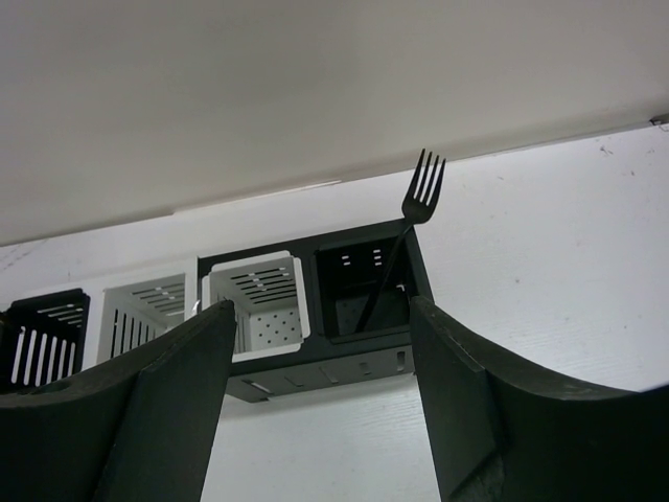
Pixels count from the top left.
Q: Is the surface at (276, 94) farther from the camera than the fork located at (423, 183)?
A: Yes
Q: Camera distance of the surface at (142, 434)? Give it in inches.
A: I'd estimate 3.1 inches.
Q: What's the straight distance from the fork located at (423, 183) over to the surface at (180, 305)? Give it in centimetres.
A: Around 26.3 centimetres.
